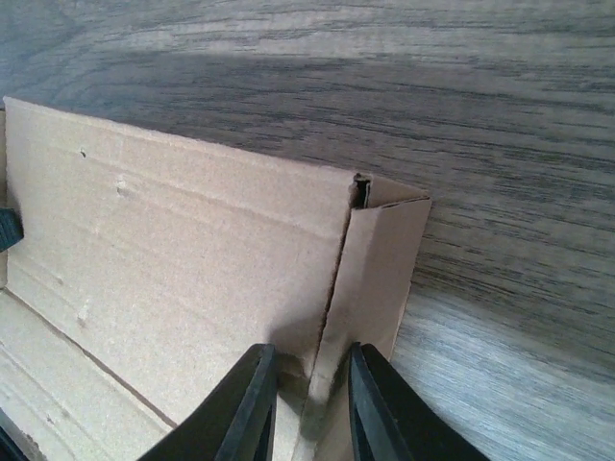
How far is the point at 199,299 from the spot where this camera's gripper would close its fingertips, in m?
0.037

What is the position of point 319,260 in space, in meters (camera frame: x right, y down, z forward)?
(0.003, 0.007, 0.083)

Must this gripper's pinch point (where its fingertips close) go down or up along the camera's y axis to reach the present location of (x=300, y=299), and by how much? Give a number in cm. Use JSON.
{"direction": "up", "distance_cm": 1.9}

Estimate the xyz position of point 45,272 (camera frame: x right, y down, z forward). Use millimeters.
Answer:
(-111, 18, 159)

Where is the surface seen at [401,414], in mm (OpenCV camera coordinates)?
(15, 30, 60)

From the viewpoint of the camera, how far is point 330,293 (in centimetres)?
8.2

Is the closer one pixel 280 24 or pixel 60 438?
pixel 280 24

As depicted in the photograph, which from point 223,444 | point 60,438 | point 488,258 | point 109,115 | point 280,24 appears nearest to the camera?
point 223,444

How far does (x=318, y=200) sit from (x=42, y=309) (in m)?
0.149

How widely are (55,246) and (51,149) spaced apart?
0.128 feet

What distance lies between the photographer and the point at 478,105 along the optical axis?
10.8cm

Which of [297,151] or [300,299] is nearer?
[300,299]

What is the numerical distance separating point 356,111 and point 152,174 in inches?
2.75

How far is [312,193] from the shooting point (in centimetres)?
8.3

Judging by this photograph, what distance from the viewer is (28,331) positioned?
0.567 feet

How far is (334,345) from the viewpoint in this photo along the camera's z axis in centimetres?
8.4

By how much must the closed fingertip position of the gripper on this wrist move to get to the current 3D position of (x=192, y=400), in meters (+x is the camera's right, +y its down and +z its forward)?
(-0.035, 0.016, 0.017)

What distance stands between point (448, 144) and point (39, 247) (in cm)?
16.8

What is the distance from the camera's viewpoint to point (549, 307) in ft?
0.340

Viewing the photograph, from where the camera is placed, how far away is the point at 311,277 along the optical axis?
8.4 cm

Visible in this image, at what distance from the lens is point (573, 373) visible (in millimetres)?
102

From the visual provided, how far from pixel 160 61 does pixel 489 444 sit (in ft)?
0.673

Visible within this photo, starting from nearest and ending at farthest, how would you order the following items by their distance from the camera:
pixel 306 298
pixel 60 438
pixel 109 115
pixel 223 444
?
pixel 223 444 < pixel 306 298 < pixel 60 438 < pixel 109 115

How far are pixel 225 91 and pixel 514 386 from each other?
151mm

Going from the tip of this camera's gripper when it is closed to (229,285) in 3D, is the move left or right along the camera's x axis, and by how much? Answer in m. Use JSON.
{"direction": "left", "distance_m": 0.022}

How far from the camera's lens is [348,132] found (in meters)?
0.131

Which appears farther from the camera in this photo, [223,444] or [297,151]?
[297,151]
